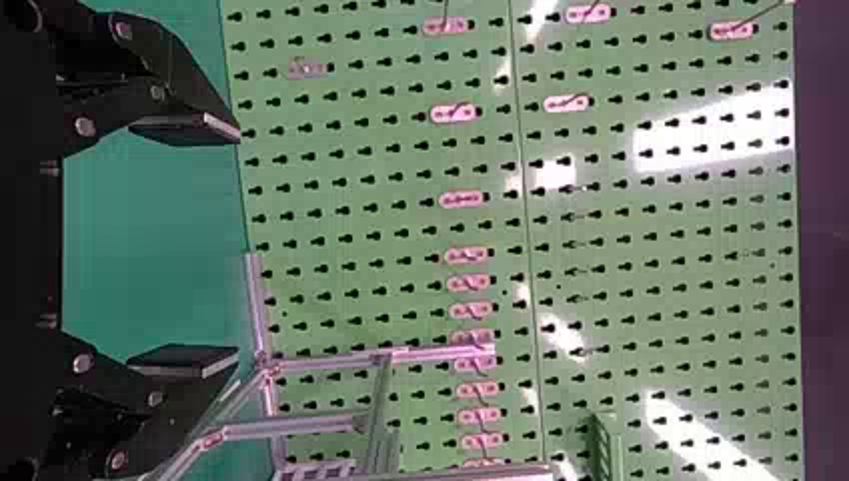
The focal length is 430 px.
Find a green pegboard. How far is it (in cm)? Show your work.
Position in the image: (631, 225)
Opposite edges: (253, 240), (795, 240)
Span in pixels = 795 − 253 = 542 px
Real span ≈ 98.8 cm
Distance = focal length × real span ÷ span in pixels = 430 × 98.8 ÷ 542 = 78.4 cm
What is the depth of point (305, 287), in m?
0.775
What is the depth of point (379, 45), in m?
0.743
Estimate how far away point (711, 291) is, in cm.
79.0
